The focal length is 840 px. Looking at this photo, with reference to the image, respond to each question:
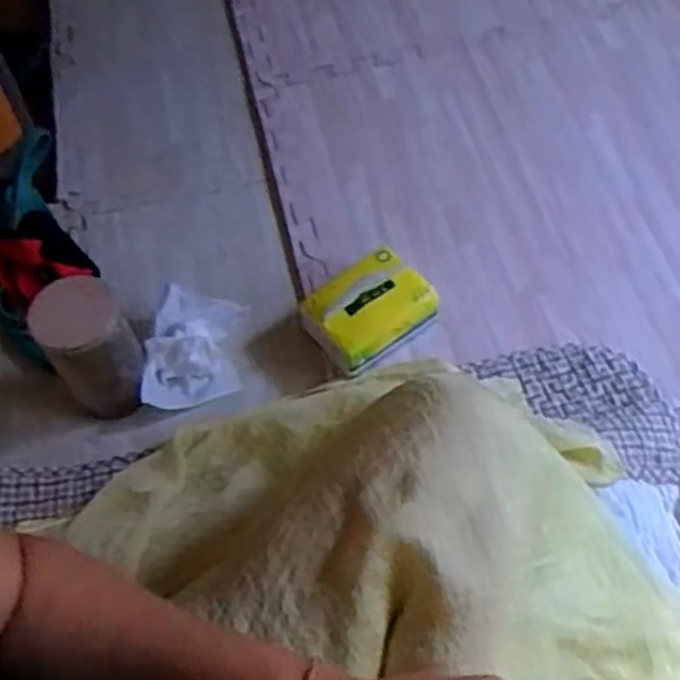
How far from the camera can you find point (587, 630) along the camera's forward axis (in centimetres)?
62.5

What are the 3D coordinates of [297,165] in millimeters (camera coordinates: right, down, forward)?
(-52, -216, 1053)

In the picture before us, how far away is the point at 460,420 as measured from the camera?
22.78 inches

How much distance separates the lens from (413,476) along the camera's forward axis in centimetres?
56.2

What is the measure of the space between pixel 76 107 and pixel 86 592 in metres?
0.963

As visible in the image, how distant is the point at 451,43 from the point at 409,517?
768 mm

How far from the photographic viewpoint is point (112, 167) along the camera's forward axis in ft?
3.699

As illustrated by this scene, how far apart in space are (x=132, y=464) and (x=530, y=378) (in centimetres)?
41.1

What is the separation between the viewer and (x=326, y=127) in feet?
3.564

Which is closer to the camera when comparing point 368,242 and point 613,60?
point 368,242

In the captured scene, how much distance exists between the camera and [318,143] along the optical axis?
3.528ft

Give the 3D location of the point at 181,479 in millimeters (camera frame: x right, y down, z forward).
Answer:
(-154, 135, 807)

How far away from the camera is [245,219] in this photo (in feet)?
3.367

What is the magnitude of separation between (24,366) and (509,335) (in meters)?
0.536

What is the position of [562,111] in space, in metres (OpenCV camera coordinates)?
(0.274, -0.281, 1.055)

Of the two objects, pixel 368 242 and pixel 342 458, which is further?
pixel 368 242

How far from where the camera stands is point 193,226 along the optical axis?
102.4cm

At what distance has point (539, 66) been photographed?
1.109 metres

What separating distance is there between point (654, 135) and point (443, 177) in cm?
26.2

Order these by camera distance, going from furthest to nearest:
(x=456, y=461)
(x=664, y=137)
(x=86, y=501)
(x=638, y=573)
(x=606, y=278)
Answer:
(x=664, y=137), (x=606, y=278), (x=86, y=501), (x=638, y=573), (x=456, y=461)

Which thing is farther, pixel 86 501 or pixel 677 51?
pixel 677 51

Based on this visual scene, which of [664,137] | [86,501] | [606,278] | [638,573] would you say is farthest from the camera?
[664,137]

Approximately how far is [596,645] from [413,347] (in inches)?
14.34
